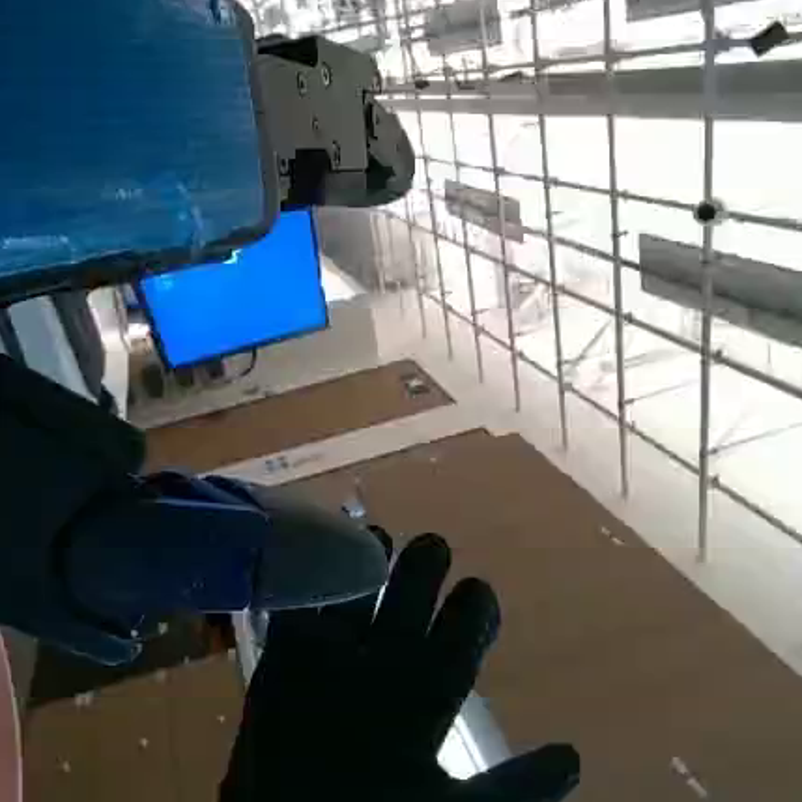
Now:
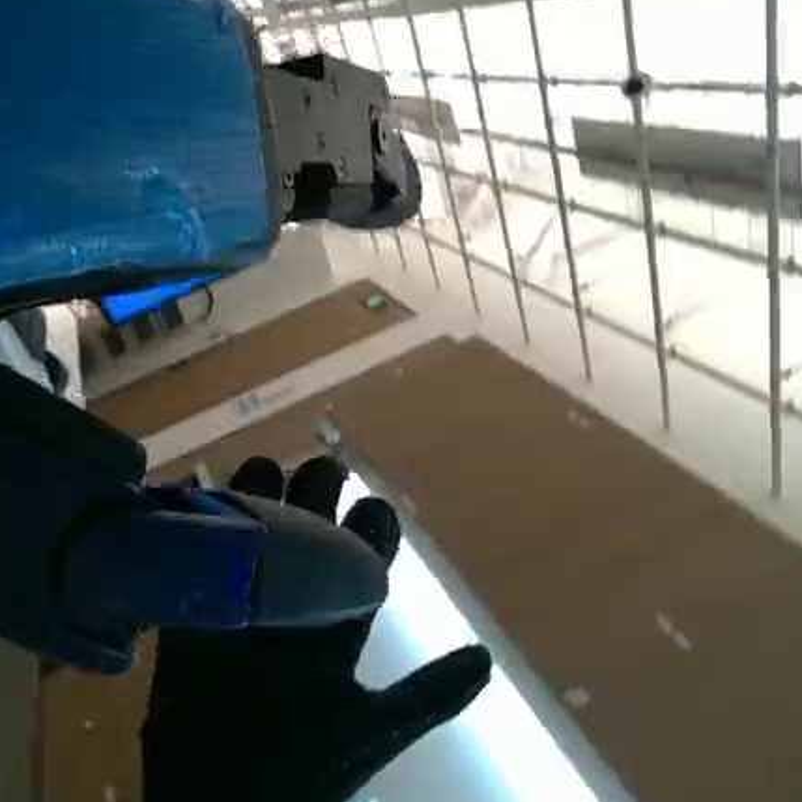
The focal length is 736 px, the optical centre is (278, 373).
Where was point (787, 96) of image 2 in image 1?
out of view
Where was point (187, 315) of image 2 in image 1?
[229, 369]
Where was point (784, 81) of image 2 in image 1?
out of view
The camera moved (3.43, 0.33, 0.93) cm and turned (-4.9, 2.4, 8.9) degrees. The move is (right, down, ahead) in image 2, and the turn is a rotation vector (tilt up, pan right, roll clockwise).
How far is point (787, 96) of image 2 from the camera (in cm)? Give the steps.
In image 1: out of view, so can't triangulate
Depth by eye ≈ 223.7 cm
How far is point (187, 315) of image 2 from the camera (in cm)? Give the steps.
In image 1: (229, 369)
Lens distortion: small
Corrected for the turn = (229, 369) rotated by (4.9, -2.4, -8.9) degrees = (193, 316)
Shift in x = 193 - 187 = 6 px, too small to triangulate
Depth by eye ≈ 525.1 cm
